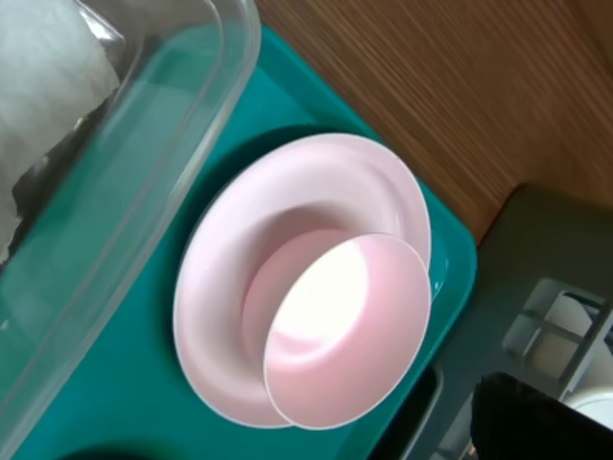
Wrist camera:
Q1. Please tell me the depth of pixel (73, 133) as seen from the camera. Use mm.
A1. It's 218 mm away.

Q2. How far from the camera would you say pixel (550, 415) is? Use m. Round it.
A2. That's 0.08 m.

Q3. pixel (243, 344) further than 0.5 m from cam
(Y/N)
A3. N

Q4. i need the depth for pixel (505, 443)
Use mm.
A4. It's roughly 92 mm from the lens.

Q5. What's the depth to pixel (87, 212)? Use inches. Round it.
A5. Looks like 9 in.

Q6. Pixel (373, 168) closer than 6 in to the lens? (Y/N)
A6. N

